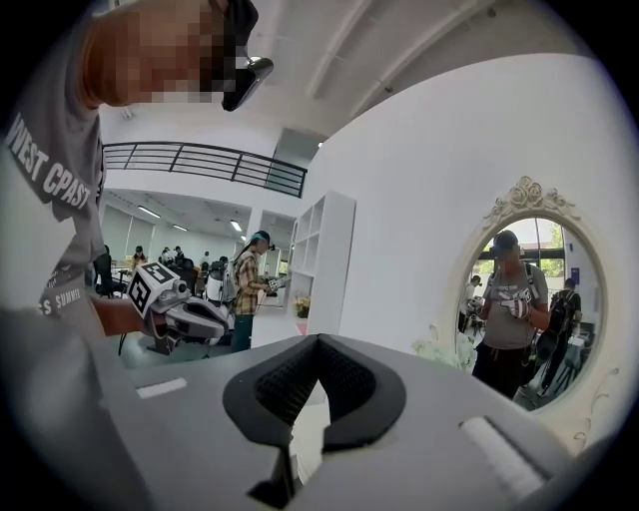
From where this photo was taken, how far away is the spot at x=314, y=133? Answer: About 3.77 meters.
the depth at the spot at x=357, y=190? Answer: About 1.20 meters.
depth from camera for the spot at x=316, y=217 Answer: About 1.35 meters.
